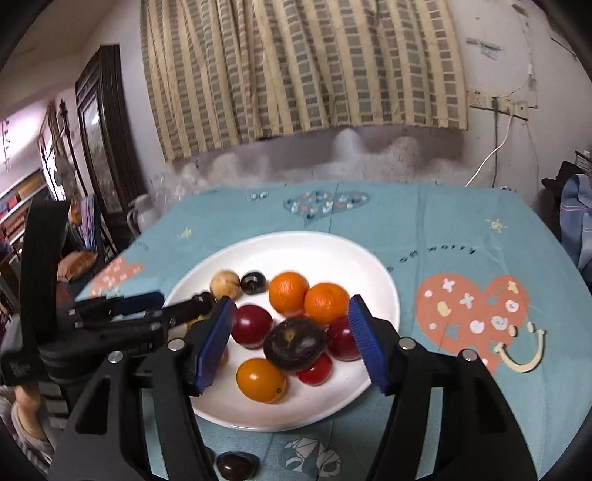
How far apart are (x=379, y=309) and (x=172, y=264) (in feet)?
1.11

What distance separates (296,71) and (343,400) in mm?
883

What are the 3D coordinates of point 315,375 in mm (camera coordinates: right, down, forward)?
(17, 104, 155)

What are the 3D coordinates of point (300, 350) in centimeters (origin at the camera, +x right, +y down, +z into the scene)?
(0.5, 7.6, 14.7)

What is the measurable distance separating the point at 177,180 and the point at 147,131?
0.48 m

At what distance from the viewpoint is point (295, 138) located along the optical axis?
919 mm

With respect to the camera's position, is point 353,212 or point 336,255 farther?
point 353,212

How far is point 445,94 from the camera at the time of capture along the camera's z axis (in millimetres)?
528

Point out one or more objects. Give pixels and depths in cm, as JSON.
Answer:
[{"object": "plate", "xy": [296, 236], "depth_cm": 31.6}, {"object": "large dark wrinkled fruit", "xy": [295, 344], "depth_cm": 15.0}]

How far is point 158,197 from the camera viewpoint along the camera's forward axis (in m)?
0.95

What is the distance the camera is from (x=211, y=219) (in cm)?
48.9

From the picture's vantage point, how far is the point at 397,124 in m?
0.75

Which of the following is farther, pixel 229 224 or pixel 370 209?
pixel 229 224

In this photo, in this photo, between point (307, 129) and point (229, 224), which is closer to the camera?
point (229, 224)

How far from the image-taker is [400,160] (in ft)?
2.73

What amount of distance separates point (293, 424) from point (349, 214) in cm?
32.8

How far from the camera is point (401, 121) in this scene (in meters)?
0.69

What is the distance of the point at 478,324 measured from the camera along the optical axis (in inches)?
6.28
